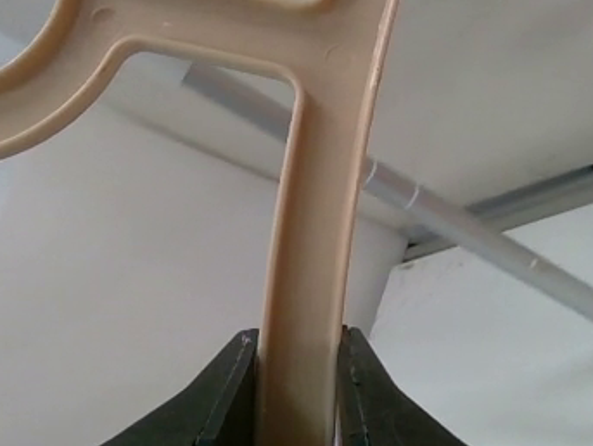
### The spot at pixel 153,87 vs the spot at pixel 574,2: how much deeper into the scene is the first in millimeters? Roughly is fine. Just the number.
447

### What's the camera's distance to the spot at pixel 474,85 in millimeters? Roughly is fine. Just the number.
698

### How much distance lies between the spot at pixel 270,151 and the spot at pixel 159,267, point to point in millimeters? Roughly is fine. Just the number.
228

### What's the distance from my viewpoint to the spot at pixel 270,151 in millimeters? Roughly is fine. Just the number.
996

### Camera distance of the spot at pixel 139,111 in millimeters? Roughly is fine. Just the number.
986

